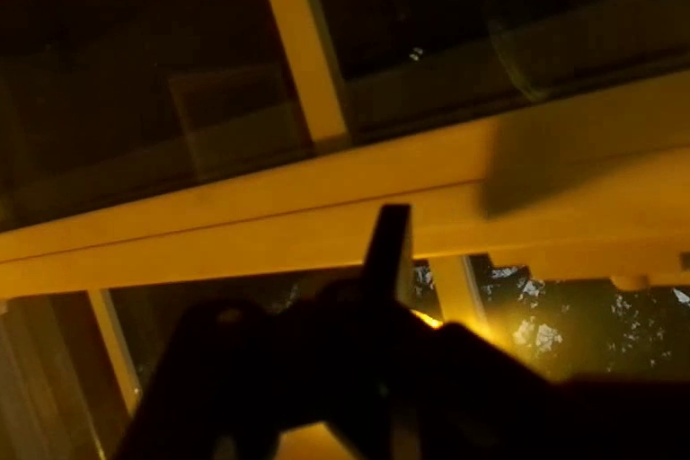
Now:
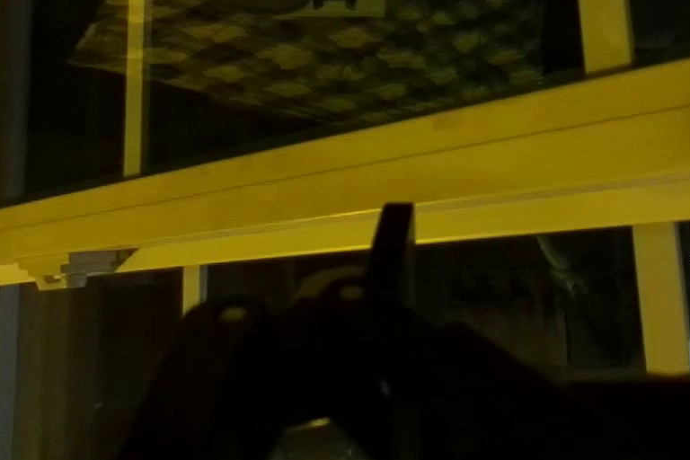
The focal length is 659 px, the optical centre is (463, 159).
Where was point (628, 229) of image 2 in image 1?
hidden
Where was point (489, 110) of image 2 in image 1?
[235, 187]
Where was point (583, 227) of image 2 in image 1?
hidden
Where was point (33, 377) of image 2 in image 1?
[22, 364]
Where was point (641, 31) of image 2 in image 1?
[356, 87]
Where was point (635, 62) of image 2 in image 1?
[355, 124]
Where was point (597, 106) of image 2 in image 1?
[317, 189]
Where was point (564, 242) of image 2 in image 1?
hidden
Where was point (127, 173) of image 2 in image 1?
out of view
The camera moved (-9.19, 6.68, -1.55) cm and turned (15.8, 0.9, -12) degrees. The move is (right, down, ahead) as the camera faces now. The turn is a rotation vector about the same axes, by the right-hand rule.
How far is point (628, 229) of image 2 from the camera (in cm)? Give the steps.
Same point in image 1: hidden, so can't triangulate
Depth ≈ 23.9 cm
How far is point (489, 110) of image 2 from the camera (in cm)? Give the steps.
Same point in image 1: (235, 187)
Lens distortion: small
With the camera's turn undone = (235, 187) rotated by (-15.8, -0.9, 12) degrees = (193, 322)
Disparity in x = 193 - 489 = -296 px
Pixels from centre = 193 - 463 = -270 px
Depth = (focal length × move right - pixels from centre × move ahead) / disparity = (659 × (-9.19) - (-270) × (-1.55)) / (-296) = (-6056.21 - 418.5) / (-296) = -6474.71 / (-296) = 21.9 cm
